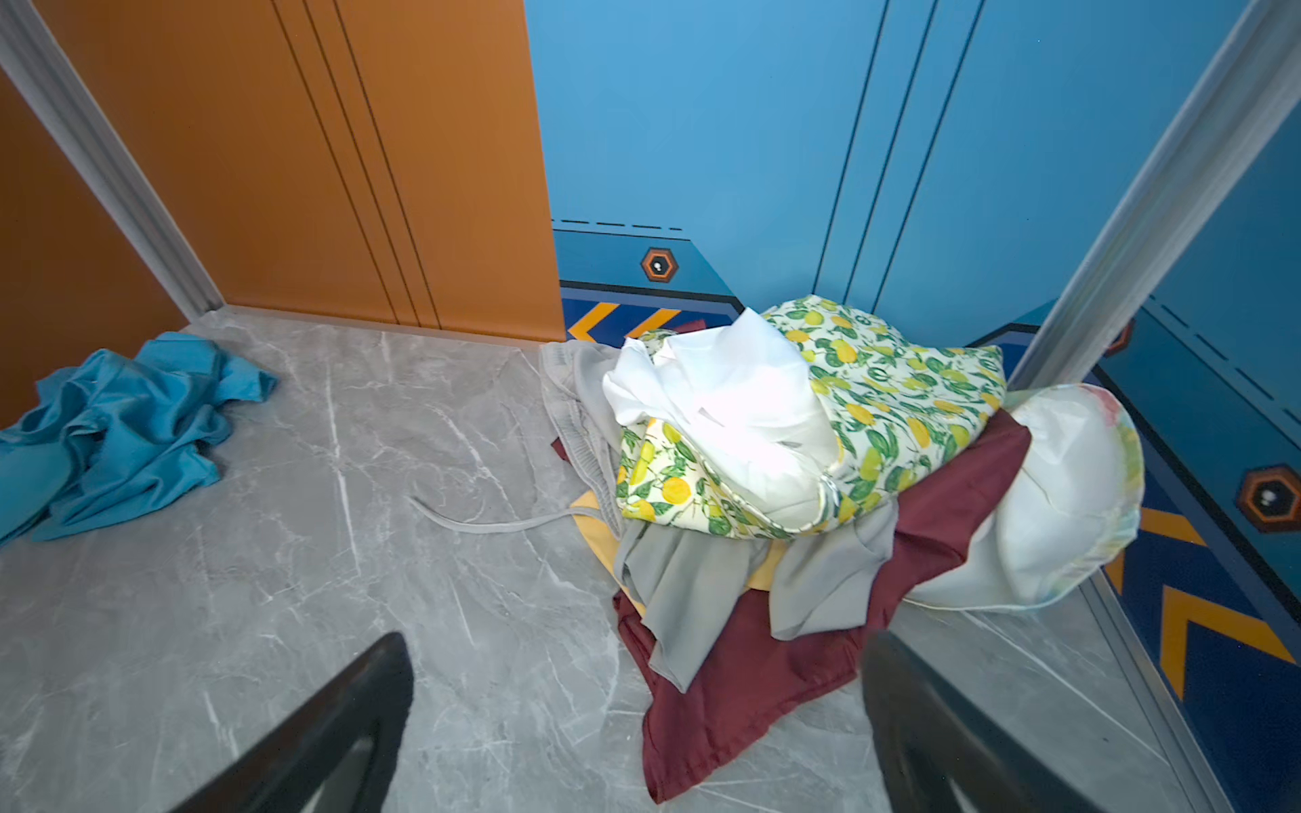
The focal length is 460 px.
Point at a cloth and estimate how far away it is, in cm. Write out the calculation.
Pixel: (101, 459)
Opposite edges: (109, 352), (151, 511)
Span in the image = sqrt((151 - 109)**2 + (511 - 352)**2) = 164 px
True span ~ 16.4 cm
Depth = focal length * true span / span in the image = 460 * 16.4 / 164 = 46.0 cm
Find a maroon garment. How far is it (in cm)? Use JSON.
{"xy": [761, 675], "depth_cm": 32.6}
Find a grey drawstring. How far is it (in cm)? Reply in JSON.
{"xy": [449, 523], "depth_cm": 43.4}
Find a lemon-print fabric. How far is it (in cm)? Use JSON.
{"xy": [892, 416], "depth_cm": 33.8}
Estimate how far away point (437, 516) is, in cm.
43.9
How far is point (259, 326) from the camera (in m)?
0.68
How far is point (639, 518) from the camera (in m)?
0.38
